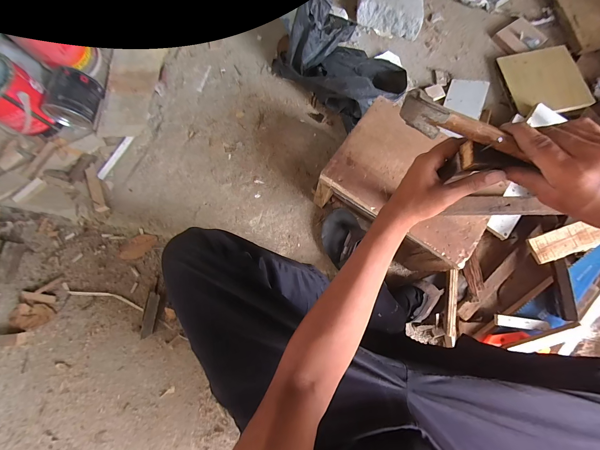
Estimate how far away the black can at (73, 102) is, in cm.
72.1
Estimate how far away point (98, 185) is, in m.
0.69
